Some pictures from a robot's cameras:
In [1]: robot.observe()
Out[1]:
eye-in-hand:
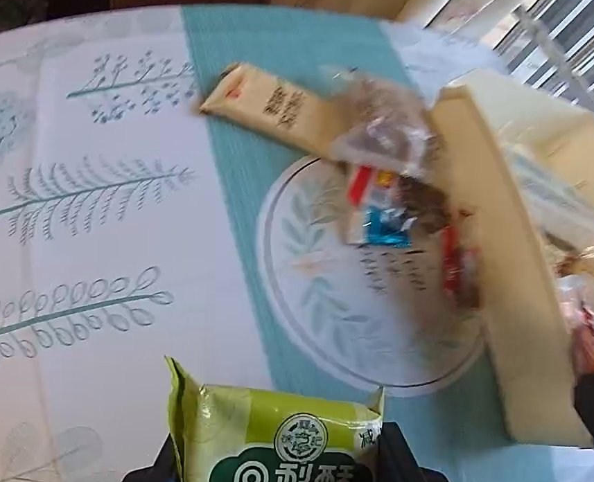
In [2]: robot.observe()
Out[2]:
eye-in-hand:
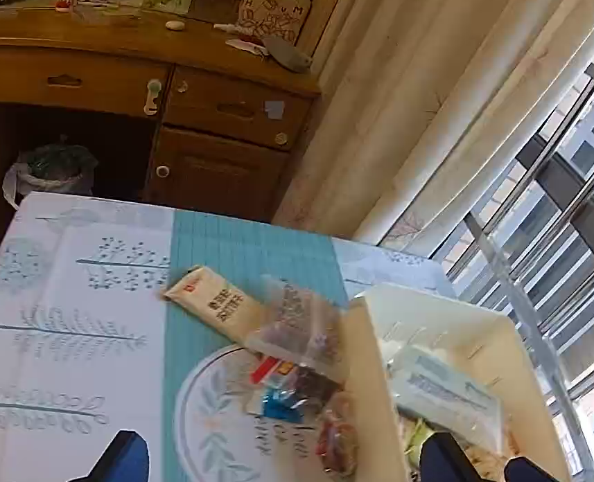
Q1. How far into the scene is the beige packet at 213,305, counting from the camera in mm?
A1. 439

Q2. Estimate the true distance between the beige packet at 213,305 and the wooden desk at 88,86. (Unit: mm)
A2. 723

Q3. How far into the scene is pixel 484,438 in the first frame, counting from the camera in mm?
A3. 282

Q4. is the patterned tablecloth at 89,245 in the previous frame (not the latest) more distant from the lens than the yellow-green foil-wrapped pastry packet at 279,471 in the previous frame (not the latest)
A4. Yes.

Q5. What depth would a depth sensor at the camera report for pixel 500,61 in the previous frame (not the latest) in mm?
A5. 552

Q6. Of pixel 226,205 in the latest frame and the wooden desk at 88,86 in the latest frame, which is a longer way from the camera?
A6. pixel 226,205 in the latest frame

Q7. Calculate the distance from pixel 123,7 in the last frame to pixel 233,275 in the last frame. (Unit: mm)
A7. 1116

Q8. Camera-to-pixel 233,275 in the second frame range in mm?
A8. 504

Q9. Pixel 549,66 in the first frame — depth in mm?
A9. 554

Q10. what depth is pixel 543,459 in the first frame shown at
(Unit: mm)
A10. 291

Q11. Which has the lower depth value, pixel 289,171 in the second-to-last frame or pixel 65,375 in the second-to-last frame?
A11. pixel 65,375 in the second-to-last frame

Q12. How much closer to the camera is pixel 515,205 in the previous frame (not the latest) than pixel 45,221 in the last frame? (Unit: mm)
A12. 180

